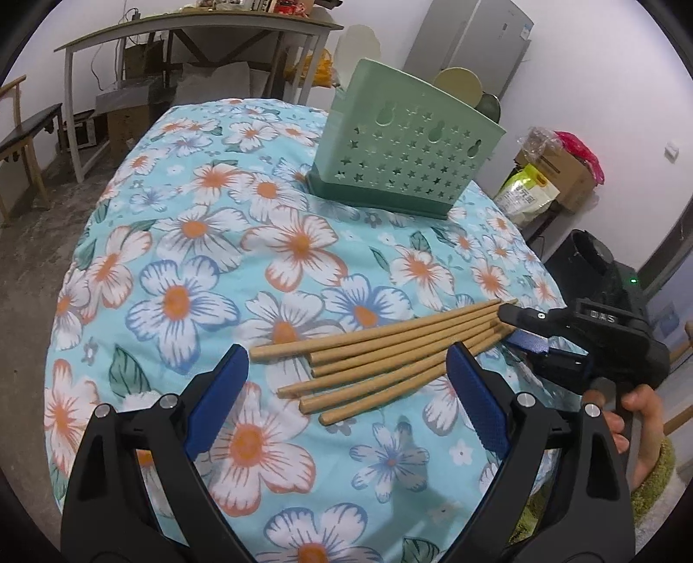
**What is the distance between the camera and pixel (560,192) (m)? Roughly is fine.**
1.10 metres

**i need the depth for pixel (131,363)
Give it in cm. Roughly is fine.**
10 centimetres

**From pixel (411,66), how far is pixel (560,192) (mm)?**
1553 millimetres

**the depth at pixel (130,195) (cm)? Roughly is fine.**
18 centimetres

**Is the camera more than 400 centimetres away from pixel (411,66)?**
no

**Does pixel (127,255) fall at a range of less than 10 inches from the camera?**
yes

